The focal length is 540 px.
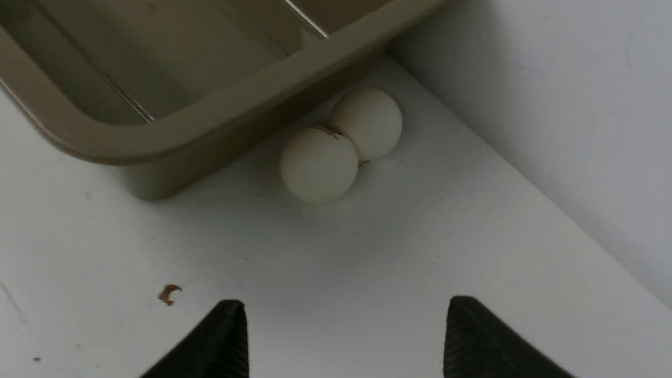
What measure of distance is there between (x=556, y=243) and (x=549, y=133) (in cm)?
6.5

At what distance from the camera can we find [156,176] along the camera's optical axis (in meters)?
0.239

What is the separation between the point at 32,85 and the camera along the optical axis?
17.7 cm

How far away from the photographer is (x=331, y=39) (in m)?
0.220

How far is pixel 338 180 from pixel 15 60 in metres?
0.151

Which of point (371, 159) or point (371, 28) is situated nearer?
point (371, 28)

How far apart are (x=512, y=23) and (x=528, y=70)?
0.028m

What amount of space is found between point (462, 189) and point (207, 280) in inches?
5.93

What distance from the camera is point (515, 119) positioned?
0.334m

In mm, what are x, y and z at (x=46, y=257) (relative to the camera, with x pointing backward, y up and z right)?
(-238, -30, -127)

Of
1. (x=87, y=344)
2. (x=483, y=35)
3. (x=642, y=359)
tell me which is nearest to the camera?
(x=87, y=344)

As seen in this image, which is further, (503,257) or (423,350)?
(503,257)

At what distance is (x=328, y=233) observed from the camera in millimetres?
275

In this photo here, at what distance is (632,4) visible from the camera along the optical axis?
252 millimetres

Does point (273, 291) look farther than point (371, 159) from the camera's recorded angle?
No

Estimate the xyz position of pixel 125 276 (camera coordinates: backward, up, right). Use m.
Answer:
(-0.240, -0.039, -0.094)

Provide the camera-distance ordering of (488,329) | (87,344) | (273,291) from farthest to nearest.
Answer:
(273,291) > (87,344) > (488,329)

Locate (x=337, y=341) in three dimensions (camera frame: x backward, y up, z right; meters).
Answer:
(-0.245, -0.069, 0.001)

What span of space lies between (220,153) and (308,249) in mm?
64

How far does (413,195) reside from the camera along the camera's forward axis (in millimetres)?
300

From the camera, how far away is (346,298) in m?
0.258

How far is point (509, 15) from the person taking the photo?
0.302 metres

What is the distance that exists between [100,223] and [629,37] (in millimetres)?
264
